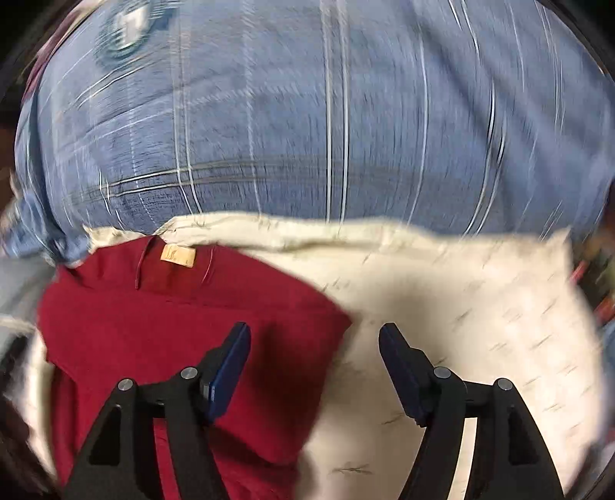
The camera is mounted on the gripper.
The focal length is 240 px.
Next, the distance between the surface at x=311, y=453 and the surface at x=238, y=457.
Roughly 0.050 meters in a straight line.

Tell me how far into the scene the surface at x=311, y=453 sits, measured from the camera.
Depth: 0.123 meters.

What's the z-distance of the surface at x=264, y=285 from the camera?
Depth: 0.201 meters.

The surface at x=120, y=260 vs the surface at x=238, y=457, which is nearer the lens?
It looks like the surface at x=238, y=457 is nearer.

